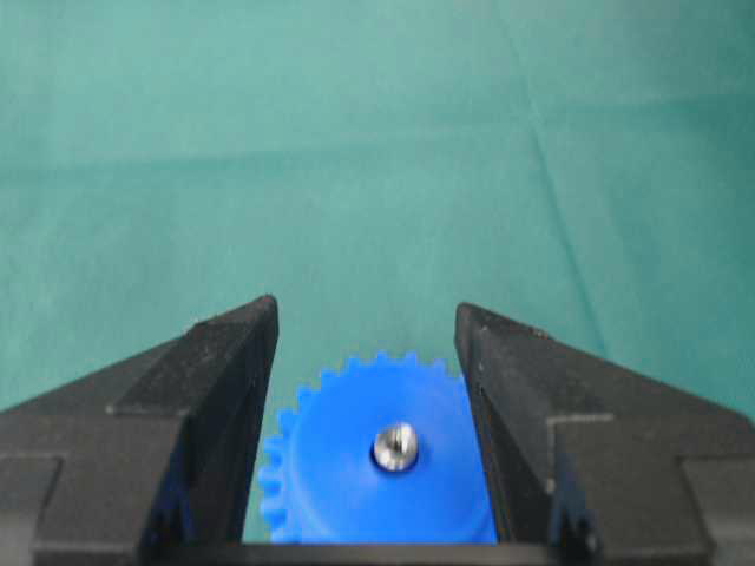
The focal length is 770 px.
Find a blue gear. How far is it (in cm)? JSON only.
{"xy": [355, 473], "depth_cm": 20.9}
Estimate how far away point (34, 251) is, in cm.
30.5
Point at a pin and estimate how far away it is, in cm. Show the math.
Position in the image: (395, 446)
Edge pixels: (372, 447), (419, 447)
Span in the image = 419 - 372 = 47 px
True span: about 1.3 cm
Depth = focal length * true span / span in the image = 770 * 1.3 / 47 = 21.3 cm
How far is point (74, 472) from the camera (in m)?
0.08
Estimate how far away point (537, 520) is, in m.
0.12
